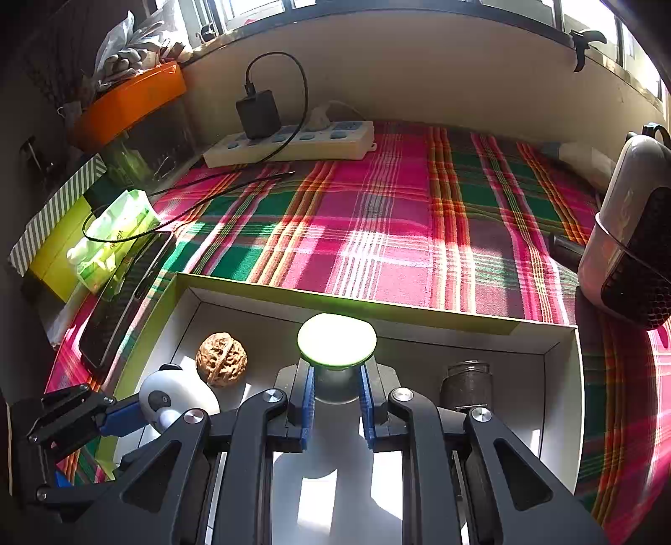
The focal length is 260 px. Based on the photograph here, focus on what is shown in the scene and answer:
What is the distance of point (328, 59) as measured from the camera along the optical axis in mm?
286

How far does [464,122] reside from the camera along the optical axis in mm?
307

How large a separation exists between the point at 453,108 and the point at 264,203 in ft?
1.034

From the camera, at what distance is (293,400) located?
77 millimetres

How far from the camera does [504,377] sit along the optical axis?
0.111 metres

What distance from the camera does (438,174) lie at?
0.239 meters

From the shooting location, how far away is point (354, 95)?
327 millimetres

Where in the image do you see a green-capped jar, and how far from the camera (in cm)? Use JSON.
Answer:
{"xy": [336, 341], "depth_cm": 10.8}

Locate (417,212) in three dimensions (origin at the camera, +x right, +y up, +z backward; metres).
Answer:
(0.071, 0.057, -0.204)

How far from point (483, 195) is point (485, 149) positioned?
12.4 cm

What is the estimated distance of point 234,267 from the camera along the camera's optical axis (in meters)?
0.197

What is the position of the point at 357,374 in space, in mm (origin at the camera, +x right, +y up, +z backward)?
(10, -39, -102)

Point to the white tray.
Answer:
(562, 403)

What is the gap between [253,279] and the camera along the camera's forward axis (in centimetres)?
18.5

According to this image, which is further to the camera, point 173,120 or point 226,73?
point 173,120

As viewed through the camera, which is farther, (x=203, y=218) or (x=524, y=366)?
(x=203, y=218)

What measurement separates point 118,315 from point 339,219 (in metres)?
0.226

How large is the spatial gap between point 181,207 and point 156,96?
0.237m

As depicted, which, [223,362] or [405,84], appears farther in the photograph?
[405,84]
